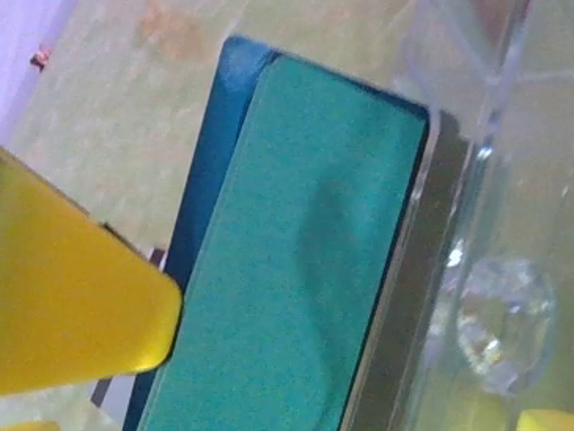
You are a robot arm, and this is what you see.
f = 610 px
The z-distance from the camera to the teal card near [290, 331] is 11 centimeters.
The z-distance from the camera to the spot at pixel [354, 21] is 28 centimeters.
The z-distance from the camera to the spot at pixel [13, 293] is 9 centimeters.
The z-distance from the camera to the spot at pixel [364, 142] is 12 centimeters.
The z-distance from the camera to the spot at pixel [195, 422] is 11 centimeters.
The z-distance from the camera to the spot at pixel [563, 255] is 17 centimeters.
